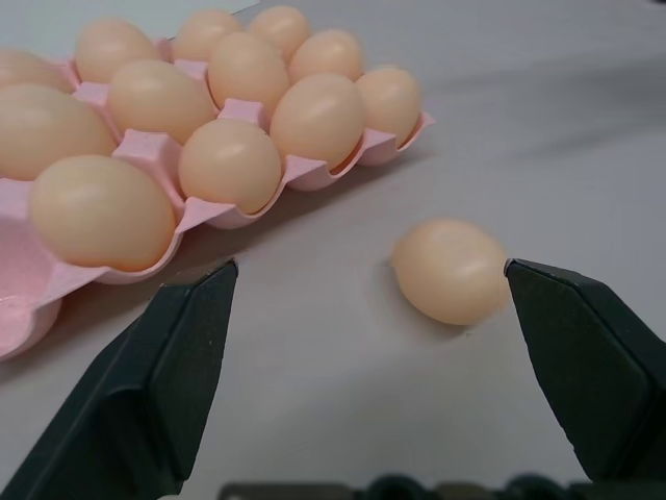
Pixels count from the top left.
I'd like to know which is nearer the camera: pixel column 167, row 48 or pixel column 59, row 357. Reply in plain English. In the depth comparison of pixel column 167, row 48 and pixel column 59, row 357, the closer one is pixel column 59, row 357.
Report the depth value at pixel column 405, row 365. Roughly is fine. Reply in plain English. The z-distance from the camera to pixel column 405, row 365 is 14 centimetres.
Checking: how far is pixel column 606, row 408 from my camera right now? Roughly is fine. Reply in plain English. Pixel column 606, row 408 is at a depth of 7 centimetres.
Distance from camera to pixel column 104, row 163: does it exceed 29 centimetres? No.
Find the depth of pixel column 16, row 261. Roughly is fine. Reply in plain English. From where the picture was taken, pixel column 16, row 261 is about 13 centimetres away.
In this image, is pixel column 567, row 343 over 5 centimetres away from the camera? Yes.
